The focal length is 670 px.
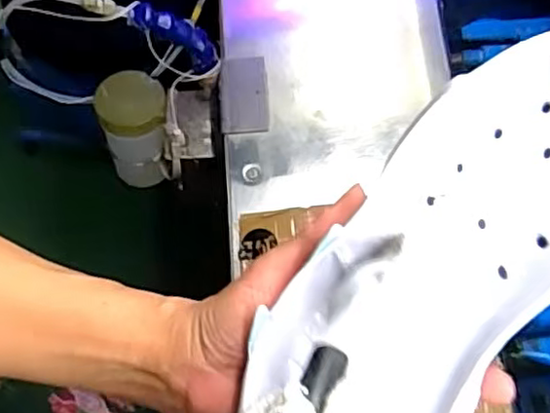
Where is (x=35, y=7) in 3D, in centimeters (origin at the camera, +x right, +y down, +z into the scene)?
(-21.3, -17.7, 59.4)

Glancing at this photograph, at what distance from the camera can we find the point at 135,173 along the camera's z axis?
77.6 centimetres

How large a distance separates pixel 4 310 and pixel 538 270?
0.244 m

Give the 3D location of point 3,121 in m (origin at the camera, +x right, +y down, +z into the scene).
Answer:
(-0.592, -0.186, 1.465)

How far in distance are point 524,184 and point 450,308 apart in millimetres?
54

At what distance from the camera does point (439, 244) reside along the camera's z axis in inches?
10.24

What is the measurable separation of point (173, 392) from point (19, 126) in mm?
1260

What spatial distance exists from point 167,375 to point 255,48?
18.52 inches

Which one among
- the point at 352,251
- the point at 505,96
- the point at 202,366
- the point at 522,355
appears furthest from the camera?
the point at 522,355

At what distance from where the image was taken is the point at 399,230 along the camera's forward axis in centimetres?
26.9

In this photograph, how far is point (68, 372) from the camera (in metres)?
0.334

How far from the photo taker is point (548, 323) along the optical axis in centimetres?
63.2

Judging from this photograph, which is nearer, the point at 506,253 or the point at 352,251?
the point at 506,253

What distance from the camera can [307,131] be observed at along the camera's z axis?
0.674 meters

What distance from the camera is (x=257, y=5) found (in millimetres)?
741

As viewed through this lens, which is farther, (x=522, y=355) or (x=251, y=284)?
(x=522, y=355)

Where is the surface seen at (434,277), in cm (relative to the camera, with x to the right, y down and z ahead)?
(6.2, 2.8, 26.0)

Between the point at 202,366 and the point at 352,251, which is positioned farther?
the point at 202,366

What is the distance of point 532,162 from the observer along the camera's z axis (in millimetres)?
239

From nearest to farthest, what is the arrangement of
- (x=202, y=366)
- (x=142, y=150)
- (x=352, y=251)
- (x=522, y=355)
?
(x=352, y=251) → (x=202, y=366) → (x=522, y=355) → (x=142, y=150)

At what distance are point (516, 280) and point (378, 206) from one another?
0.061m

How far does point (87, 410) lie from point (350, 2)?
491 millimetres

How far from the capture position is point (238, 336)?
306mm
